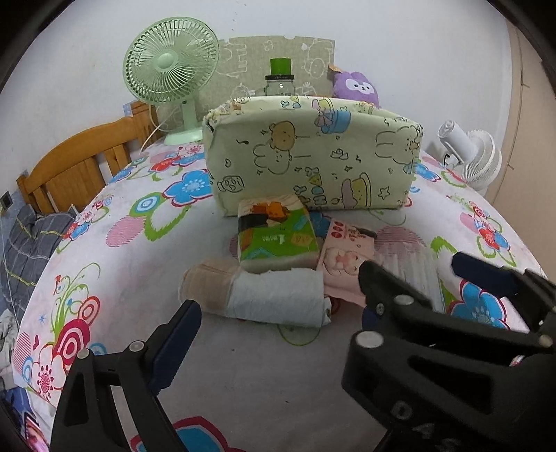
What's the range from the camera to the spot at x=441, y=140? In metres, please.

Around 0.545 m.

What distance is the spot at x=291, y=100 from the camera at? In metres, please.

Around 0.249 m.

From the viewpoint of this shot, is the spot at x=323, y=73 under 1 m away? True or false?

True.

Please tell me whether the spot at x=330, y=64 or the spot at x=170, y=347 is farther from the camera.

The spot at x=330, y=64.

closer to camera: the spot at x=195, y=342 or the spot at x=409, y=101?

The spot at x=195, y=342.

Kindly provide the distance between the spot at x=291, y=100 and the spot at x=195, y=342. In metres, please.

Around 0.299 m.

